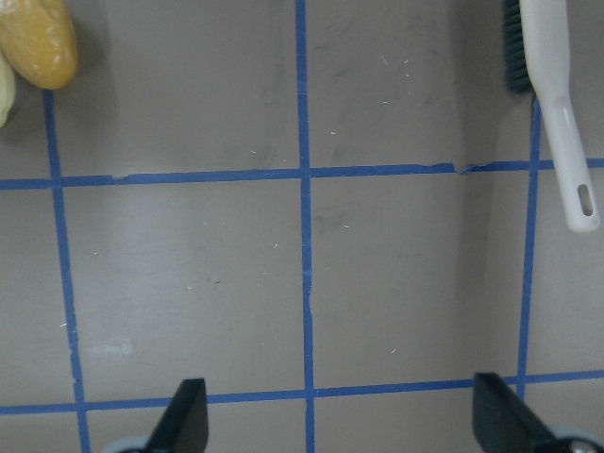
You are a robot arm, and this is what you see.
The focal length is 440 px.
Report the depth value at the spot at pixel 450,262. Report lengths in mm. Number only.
459
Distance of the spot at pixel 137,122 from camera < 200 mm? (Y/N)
N
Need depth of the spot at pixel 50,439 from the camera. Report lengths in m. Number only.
0.468
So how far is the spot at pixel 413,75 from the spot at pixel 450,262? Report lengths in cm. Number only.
19.3
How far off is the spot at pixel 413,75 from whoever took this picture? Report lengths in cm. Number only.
42.5
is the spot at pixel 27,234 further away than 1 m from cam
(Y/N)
N
